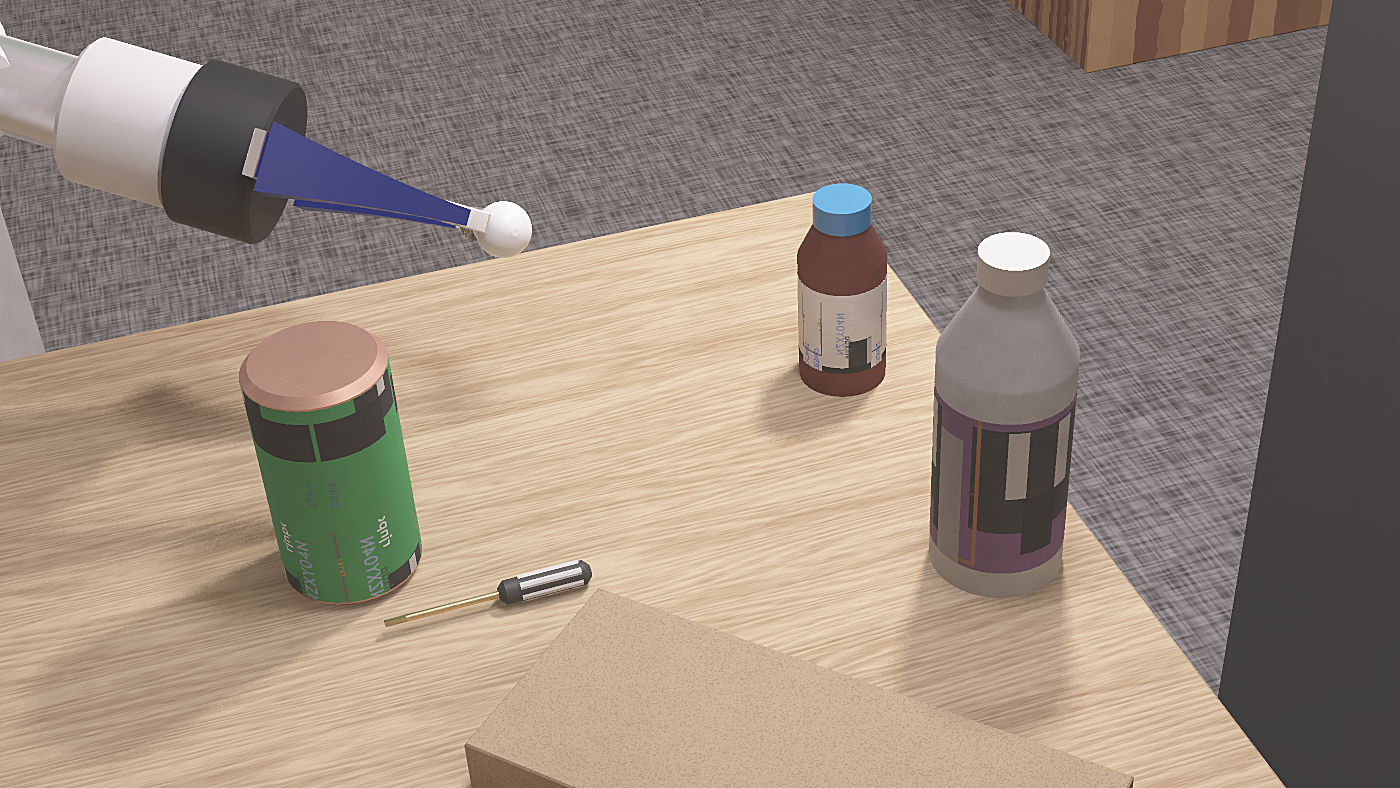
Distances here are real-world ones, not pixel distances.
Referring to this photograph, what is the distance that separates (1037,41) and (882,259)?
183.6 centimetres

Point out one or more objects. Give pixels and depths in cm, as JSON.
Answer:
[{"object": "bottle", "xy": [1003, 427], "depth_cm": 81.5}]

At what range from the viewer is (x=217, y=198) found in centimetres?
90.3

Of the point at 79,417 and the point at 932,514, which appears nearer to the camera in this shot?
the point at 932,514

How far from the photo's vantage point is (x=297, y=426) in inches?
32.40

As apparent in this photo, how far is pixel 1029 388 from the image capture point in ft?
2.64

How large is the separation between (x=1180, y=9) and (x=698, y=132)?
27.12 inches

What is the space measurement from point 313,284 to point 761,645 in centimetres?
156.5

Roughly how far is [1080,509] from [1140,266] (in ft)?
1.50

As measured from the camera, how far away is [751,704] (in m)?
0.79

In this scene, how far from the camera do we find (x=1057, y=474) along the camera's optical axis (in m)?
0.84

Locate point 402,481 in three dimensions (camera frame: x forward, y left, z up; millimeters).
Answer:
(873, 137, -40)

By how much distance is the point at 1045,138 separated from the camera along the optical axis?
97.82 inches

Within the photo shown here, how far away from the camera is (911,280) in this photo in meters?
2.23

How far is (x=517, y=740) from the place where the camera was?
78.1 cm

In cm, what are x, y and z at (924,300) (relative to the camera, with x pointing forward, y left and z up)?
(219.6, -26.0, 10.8)

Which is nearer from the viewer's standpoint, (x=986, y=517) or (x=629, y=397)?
(x=986, y=517)

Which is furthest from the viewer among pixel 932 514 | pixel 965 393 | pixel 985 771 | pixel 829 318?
pixel 829 318
